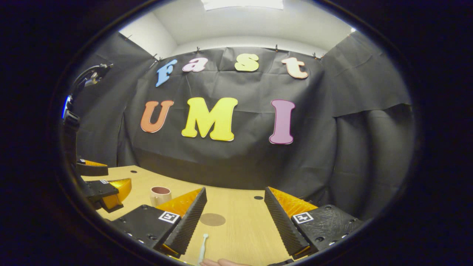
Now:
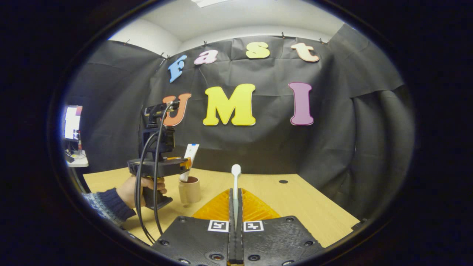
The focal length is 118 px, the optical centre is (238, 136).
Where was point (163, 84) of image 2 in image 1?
[149, 87]
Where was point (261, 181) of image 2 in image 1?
[235, 196]
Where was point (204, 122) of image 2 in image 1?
[183, 133]
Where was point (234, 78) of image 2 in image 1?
[218, 90]
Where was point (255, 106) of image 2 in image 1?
[235, 121]
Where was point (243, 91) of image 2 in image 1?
[225, 105]
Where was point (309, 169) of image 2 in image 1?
[285, 186]
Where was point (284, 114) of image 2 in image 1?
[263, 132]
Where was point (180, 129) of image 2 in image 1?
[159, 137]
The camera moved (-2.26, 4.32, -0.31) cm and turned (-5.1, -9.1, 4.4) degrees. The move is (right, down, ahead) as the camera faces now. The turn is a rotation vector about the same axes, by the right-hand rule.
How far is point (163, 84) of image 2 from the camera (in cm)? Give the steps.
Match in image 1: (149, 87)
Lens distortion: too large to triangulate
Depth by eye ≈ 95.0 cm
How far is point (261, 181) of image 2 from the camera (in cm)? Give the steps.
Match in image 1: (235, 196)
Lens distortion: too large to triangulate
Depth by eye ≈ 61.5 cm
